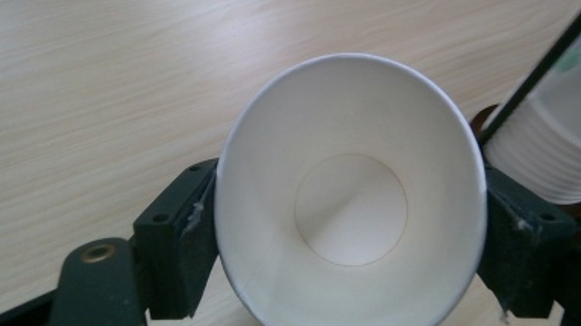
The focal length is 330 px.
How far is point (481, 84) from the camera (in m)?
0.267
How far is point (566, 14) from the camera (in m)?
0.345
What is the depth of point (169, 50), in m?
0.253
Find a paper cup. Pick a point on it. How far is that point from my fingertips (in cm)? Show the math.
Where the fingertips would meet: pixel (334, 176), depth ≈ 11.2 cm
Paper cup: pixel (351, 203), depth ≈ 12.0 cm
Ahead = object depth - fingertip depth = 12.0 - 11.2 = 0.8 cm
Right of the fingertips ≈ 0.7 cm
Down from the fingertips ≈ 1.0 cm
Distance = √(ahead² + right² + down²) = √(0.8² + 0.7² + 1.0²) = 1.5 cm
